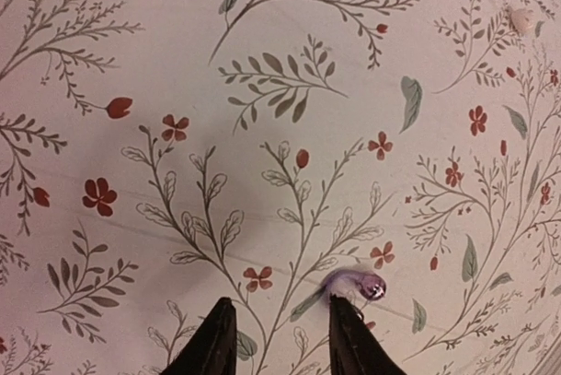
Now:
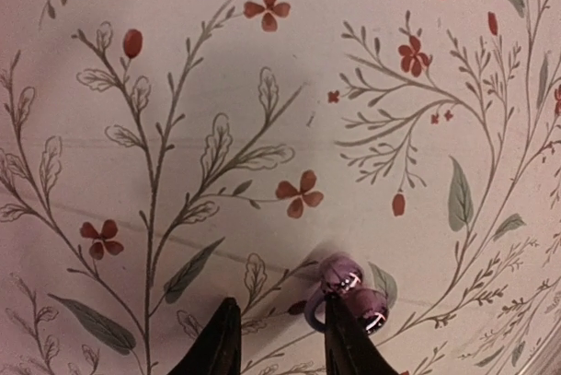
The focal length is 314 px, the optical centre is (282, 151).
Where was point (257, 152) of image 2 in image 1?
[364, 230]
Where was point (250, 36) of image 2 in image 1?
[369, 162]
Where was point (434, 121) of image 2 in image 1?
[460, 213]
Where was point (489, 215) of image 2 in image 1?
[488, 272]
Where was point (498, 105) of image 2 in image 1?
[499, 201]
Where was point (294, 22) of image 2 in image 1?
[393, 155]
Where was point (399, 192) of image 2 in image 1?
[435, 255]
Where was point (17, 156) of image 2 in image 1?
[202, 219]
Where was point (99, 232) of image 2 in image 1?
[258, 274]
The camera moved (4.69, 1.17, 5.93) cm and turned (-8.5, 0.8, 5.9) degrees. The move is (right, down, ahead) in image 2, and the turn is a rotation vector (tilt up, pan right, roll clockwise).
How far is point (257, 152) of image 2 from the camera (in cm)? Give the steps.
Same point in image 1: (364, 230)
Lens distortion: small
Without the rotation = (364, 230) rotated by (8.5, -0.8, -5.9) degrees = (363, 174)
Parallax in x = 363 − 257 = 106 px
Pixels from centre = 363 − 282 = 81 px
Depth = (focal length × move right − pixels from centre × move ahead) / parallax = (314 × 4.69 − 81 × 5.93) / 106 = (1472.66 − 480.33) / 106 = 992.33 / 106 = 9.4 cm
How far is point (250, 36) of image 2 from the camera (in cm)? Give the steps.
Same point in image 1: (369, 162)
Lens distortion: small
Without the rotation = (369, 162) rotated by (8.5, -0.8, -5.9) degrees = (363, 107)
Parallax in x = 363 − 250 = 113 px
Pixels from centre = 363 − 282 = 81 px
Depth = (focal length × move right − pixels from centre × move ahead) / parallax = (314 × 4.69 − 81 × 5.93) / 113 = (1472.66 − 480.33) / 113 = 992.33 / 113 = 8.8 cm
